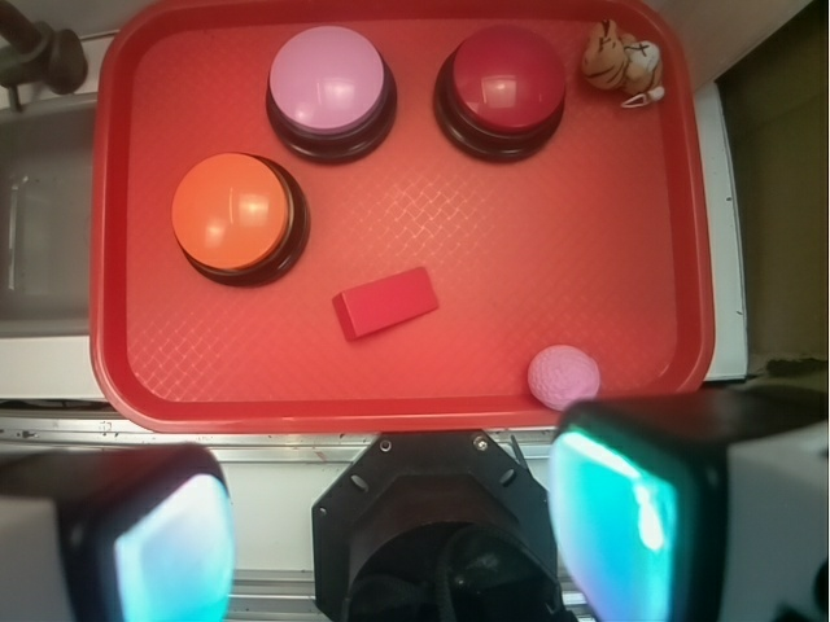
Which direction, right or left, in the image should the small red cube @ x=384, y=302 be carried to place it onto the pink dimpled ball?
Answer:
right
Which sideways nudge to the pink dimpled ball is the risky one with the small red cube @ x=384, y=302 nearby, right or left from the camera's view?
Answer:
left
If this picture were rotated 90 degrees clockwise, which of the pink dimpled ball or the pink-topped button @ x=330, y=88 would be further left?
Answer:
the pink dimpled ball
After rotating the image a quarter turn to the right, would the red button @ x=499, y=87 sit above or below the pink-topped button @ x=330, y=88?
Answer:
below
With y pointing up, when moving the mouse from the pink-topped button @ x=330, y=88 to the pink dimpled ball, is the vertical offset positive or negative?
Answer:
negative
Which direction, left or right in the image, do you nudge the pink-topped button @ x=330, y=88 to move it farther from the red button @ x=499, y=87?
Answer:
left
